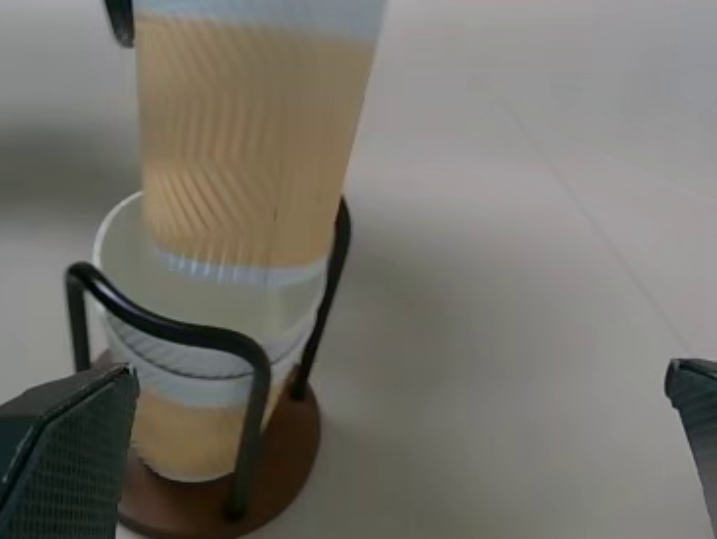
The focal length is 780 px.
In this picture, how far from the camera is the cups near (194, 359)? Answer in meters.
0.222 meters.
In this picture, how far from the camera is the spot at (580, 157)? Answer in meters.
0.516 meters.
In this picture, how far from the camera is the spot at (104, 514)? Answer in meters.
0.087 meters.
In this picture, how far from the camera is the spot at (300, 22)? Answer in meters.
0.177 meters.
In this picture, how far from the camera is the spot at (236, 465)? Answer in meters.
0.266 meters.
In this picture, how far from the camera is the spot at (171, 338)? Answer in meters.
0.206 meters.
